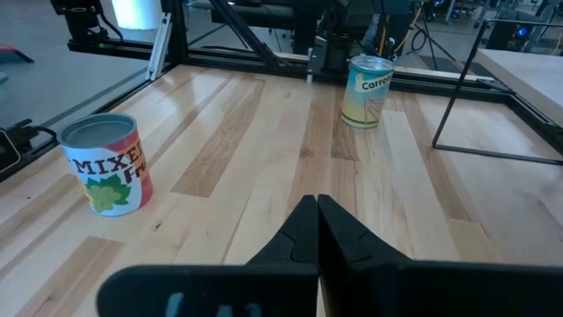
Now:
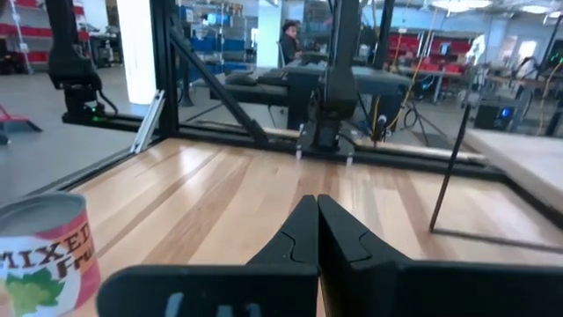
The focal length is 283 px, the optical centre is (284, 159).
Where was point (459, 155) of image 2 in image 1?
[467, 77]
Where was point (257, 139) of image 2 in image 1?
[268, 64]
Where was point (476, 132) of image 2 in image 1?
[489, 52]
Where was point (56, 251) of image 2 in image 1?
[122, 161]
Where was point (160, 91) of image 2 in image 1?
[166, 14]
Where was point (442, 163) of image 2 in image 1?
[449, 85]
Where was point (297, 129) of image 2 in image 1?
[305, 52]
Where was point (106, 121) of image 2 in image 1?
[113, 47]
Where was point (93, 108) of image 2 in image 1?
[97, 34]
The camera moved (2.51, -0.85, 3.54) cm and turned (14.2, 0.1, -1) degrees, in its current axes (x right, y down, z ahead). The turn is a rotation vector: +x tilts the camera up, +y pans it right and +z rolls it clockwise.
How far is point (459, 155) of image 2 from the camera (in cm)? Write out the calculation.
In image 1: (467, 77)
Lens distortion: small
Without the rotation = (467, 77) rotated by (-14.2, -0.1, 1) degrees = (460, 152)
Disparity in y = 152 - 155 = -3 px, too small to triangulate
Depth by eye: about 65.0 cm
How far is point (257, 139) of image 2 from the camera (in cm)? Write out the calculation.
In image 1: (268, 64)
Lens distortion: small
Without the rotation = (268, 64) rotated by (-14.2, -0.1, 1) degrees = (269, 137)
Disparity in x = 269 - 257 = 12 px
Pixels from centre = 269 - 284 = -15 px
Depth = (focal length * move right - pixels from centre * move ahead) / disparity = (283 * 2.51 - (-15) * 3.54) / 12 = (710.33 - (-53.1)) / 12 = 763.43 / 12 = 63.6 cm
